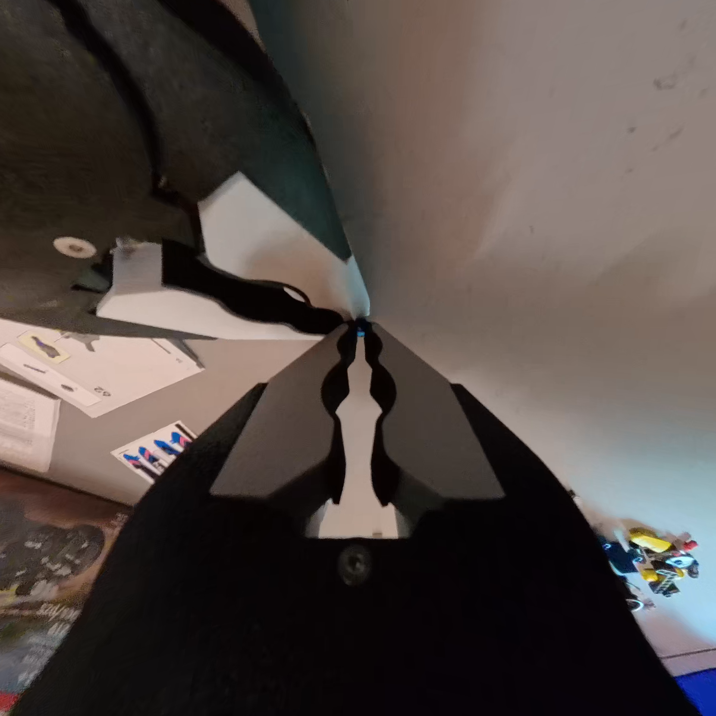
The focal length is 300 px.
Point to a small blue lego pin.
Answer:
(361, 331)

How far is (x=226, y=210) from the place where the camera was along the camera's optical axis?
0.064 metres

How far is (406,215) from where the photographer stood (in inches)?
5.22

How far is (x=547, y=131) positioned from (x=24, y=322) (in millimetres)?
182

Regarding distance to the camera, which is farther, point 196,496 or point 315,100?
point 315,100

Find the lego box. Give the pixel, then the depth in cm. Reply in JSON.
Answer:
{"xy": [38, 562], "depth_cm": 22.5}

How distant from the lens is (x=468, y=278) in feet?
0.483

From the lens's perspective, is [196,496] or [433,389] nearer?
[196,496]

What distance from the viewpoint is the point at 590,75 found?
0.104 meters

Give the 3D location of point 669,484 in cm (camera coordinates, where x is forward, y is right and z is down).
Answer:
(22.6, 23.4, 9.5)

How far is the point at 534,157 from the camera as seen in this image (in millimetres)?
118

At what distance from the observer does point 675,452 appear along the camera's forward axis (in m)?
0.206

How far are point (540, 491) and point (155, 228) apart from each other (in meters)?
0.099

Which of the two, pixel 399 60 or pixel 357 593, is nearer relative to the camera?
pixel 357 593

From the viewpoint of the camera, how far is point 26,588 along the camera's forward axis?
0.213 meters

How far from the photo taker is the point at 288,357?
7.03 inches

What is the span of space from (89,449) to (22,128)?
0.277 metres

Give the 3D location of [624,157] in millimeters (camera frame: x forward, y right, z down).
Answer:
(117, 104, -78)

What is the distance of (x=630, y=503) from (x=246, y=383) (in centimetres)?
31.0
